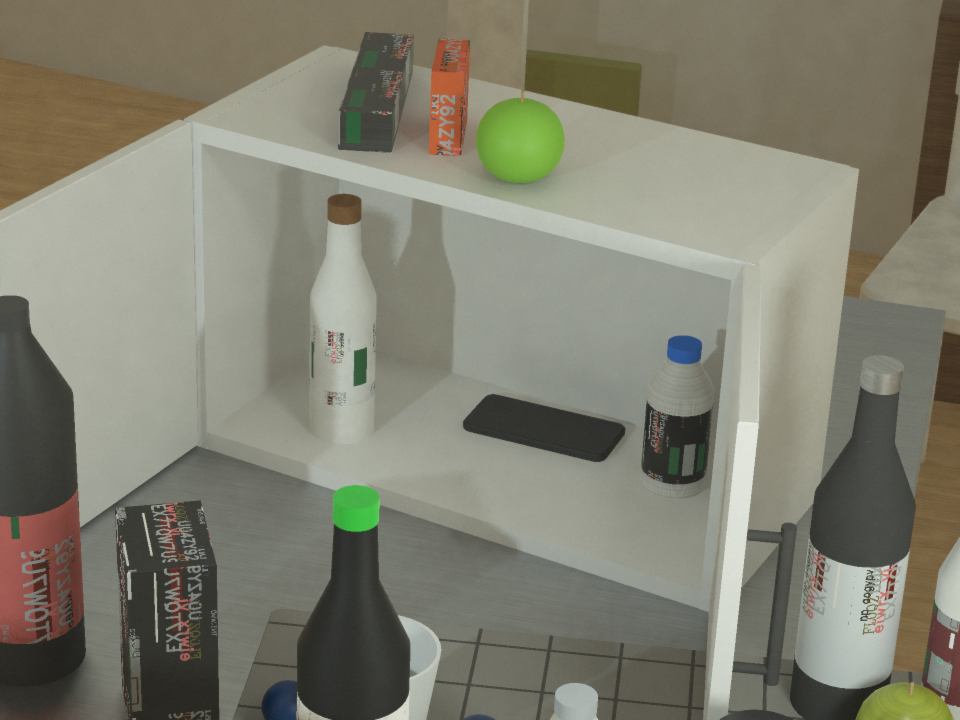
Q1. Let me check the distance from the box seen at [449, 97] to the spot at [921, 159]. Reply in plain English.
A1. Around 1.95 m.

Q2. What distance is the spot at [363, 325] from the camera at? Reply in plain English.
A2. That's 2.07 m.

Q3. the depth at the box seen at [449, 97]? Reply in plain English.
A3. Maybe 1.93 m.

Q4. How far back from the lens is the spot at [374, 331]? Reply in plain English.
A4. Maybe 2.09 m.

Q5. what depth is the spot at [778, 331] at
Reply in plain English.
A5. Close to 1.87 m.

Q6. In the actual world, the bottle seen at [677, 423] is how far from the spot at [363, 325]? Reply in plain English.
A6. It's about 0.30 m.

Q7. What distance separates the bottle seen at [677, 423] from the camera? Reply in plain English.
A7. Roughly 2.02 m from the viewpoint.

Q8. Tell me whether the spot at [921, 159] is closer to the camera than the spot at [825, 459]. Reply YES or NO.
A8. NO

